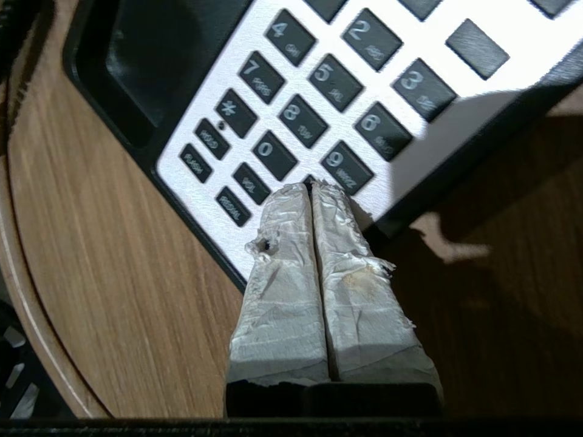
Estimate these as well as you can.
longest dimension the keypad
0.5 in
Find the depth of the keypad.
4.5 in
